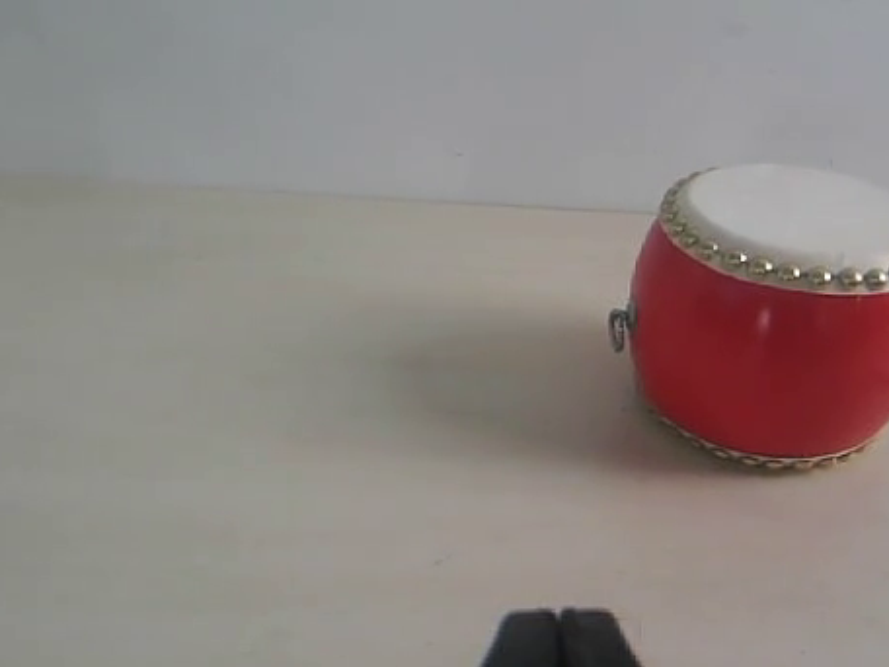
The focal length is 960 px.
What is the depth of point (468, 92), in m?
0.622
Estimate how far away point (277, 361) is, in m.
0.484
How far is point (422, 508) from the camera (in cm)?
40.1
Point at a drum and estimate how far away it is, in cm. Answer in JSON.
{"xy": [786, 322], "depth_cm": 38.4}
